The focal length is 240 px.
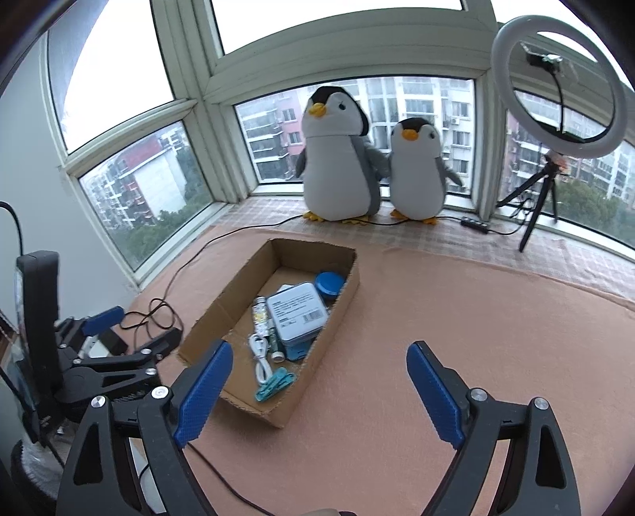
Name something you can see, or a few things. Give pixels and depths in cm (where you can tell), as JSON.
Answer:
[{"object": "coiled white cable", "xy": [260, 359]}, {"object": "open cardboard box", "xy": [222, 314], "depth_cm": 35.4}, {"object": "white square tin", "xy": [297, 316], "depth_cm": 30.7}, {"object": "patterned lighter", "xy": [261, 316], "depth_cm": 36.6}, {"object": "tripod", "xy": [549, 169]}, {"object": "blue round lid", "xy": [330, 284], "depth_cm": 36.8}]

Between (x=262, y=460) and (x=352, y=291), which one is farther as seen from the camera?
(x=352, y=291)

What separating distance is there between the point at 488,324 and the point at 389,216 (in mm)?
325

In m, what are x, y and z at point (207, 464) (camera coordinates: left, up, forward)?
(0.141, -0.240, 0.217)

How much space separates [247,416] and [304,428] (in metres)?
0.077

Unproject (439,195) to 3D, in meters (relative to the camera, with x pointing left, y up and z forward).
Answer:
(-0.239, 0.159, 0.427)

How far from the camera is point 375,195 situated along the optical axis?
49.2cm

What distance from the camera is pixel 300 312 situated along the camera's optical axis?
310 mm

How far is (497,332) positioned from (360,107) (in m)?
0.469

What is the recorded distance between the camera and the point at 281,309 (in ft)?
1.026

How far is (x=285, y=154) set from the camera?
64.7 cm

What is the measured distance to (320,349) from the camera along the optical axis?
291mm

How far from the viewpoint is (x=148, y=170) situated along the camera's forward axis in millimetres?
506

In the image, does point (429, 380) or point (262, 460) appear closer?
point (429, 380)

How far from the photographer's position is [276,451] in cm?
22.9

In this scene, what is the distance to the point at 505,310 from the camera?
0.962ft

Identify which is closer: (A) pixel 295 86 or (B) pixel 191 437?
(B) pixel 191 437

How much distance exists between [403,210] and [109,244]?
68.9 cm
